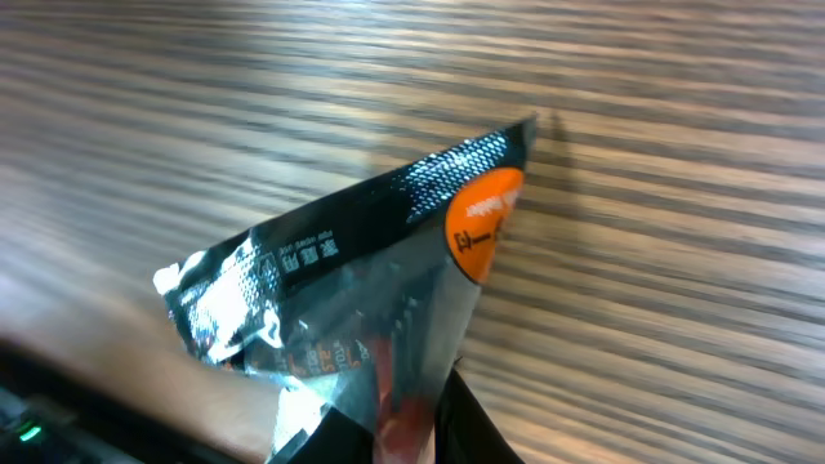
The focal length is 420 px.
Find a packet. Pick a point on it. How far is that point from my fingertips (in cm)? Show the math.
Where the fingertips would meet: at (407, 384), depth ≈ 9.5 cm
Packet: at (322, 304), depth ≈ 7.9 cm
Ahead = object depth - fingertip depth = 7.9 - 9.5 = -1.6 cm
Right of the fingertips ≈ -1.6 cm
Down from the fingertips ≈ -2.1 cm
Total distance = √(ahead² + right² + down²) = √((-1.6)² + (-1.6)² + (-2.1)²) = 3.1 cm
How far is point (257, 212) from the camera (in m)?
0.124
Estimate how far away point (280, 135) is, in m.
0.105
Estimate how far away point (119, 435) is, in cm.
26.0
